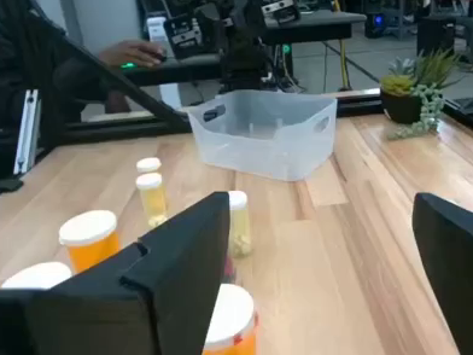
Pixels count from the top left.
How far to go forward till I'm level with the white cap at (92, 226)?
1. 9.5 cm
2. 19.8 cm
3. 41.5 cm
2.
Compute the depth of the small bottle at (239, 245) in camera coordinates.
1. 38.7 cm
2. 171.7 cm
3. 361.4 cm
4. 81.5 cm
1.
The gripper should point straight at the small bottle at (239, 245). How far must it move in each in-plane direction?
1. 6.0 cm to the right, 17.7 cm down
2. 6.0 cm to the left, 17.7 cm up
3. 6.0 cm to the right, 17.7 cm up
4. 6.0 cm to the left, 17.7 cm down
4.
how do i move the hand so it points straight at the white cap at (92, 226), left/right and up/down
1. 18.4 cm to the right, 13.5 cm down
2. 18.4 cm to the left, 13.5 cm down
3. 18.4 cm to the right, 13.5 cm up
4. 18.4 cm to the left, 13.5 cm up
2.
